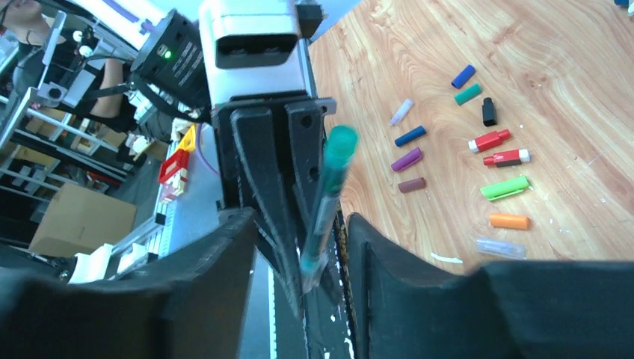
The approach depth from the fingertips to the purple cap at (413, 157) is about 195 millimeters.
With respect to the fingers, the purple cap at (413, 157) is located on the right.
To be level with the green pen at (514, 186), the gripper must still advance 110 millimeters.
